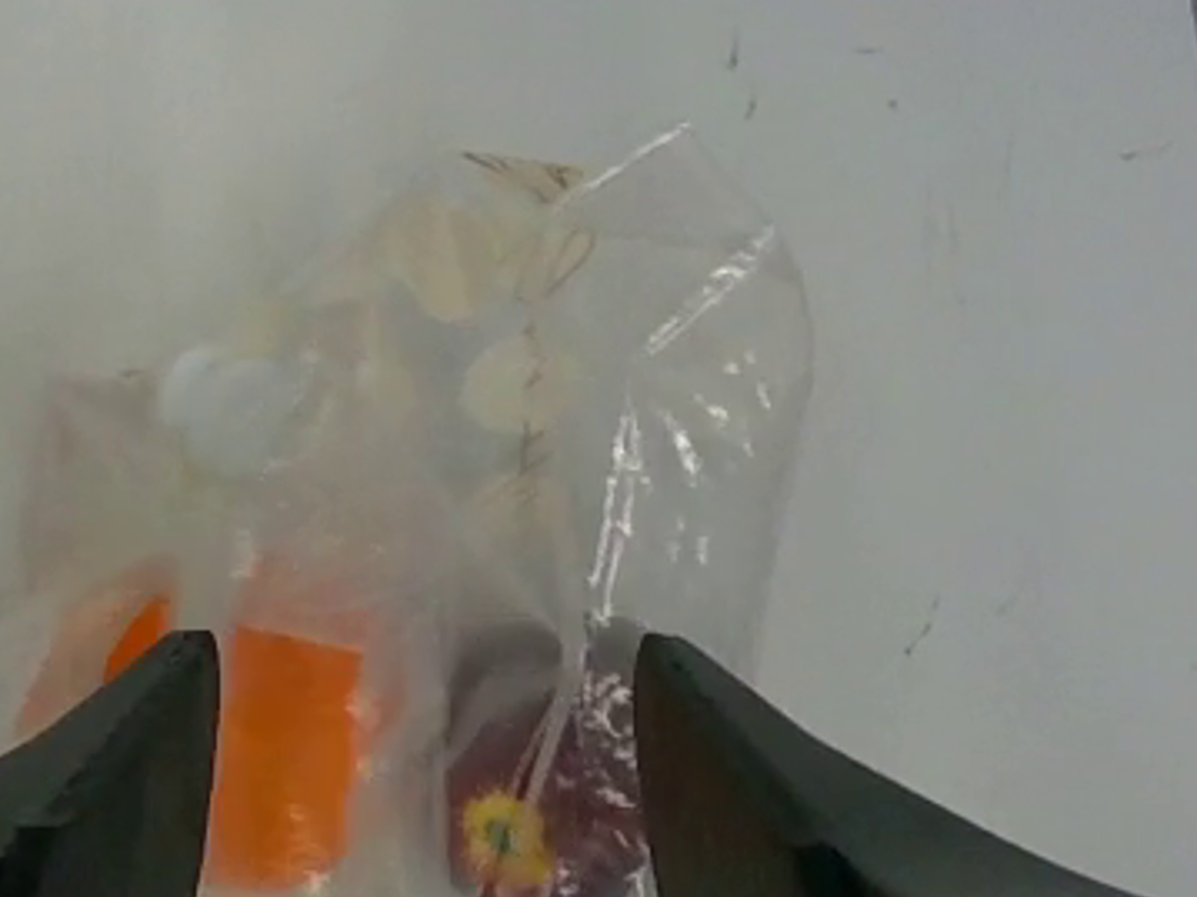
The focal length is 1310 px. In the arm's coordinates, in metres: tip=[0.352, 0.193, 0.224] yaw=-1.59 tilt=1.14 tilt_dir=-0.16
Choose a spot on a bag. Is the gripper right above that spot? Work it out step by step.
Bag: at (491, 418)
Going straight down, the gripper lands at: (198, 757)
Offset right in the picture ≈ 0.082 m
Offset up in the picture ≈ 0.100 m
Picture right, in the arm's axes = (cos(yaw), sin(yaw)) = (cos(-1.59), sin(-1.59)) = (-0.019, -1.000)
Picture up, in the arm's axes = (-sin(yaw), cos(yaw)) = (1.000, -0.019)
Move = offset right × picture right + offset up × picture up = 0.082 × (-0.019, -1.000) + 0.100 × (1.000, -0.019) = (0.098, -0.084) m
Goal = tip + move = (0.352, 0.193) + (0.098, -0.084) = (0.450, 0.109) m
Length of the move = √(0.098² + (-0.084)²) = 0.129 m
Lined up (within 0.02 m)? 0.129 ≥ 0.02, so no
